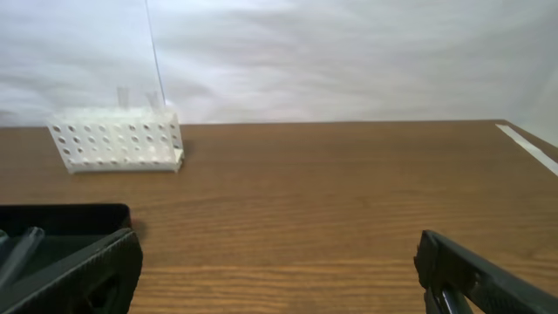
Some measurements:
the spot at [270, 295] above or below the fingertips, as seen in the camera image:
below
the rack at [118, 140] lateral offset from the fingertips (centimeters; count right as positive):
-26.7
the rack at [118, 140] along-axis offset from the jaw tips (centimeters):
29.5
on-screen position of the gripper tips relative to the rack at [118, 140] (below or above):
below
